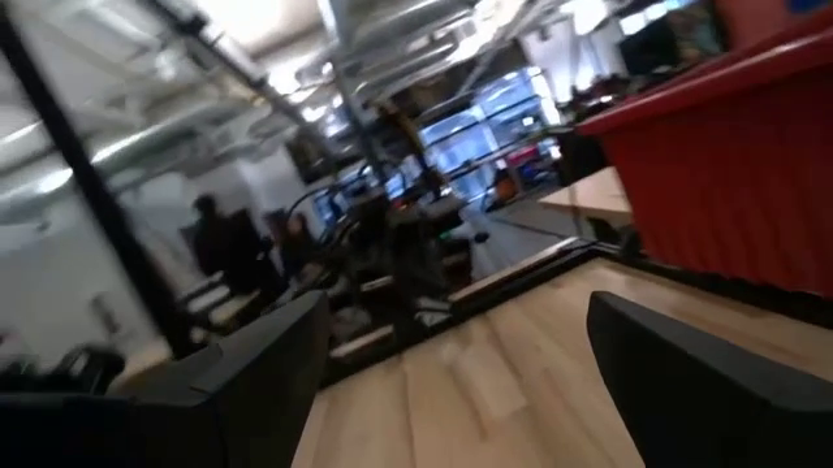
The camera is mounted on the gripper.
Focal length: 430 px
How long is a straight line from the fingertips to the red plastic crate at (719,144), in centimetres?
36.3

